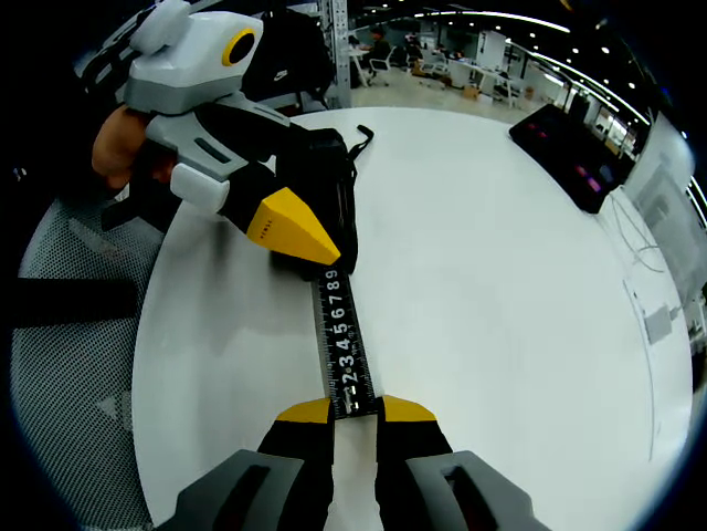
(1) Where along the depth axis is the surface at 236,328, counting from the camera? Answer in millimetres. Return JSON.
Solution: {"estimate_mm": 155}
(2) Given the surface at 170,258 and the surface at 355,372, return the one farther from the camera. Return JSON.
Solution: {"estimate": "surface at 170,258"}
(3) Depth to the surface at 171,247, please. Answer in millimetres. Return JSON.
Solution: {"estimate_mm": 203}
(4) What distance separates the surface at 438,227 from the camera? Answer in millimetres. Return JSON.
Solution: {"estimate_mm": 189}
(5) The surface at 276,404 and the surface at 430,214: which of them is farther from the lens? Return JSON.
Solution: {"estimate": "surface at 430,214"}
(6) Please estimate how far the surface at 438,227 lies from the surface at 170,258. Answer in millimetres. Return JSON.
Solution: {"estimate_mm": 271}
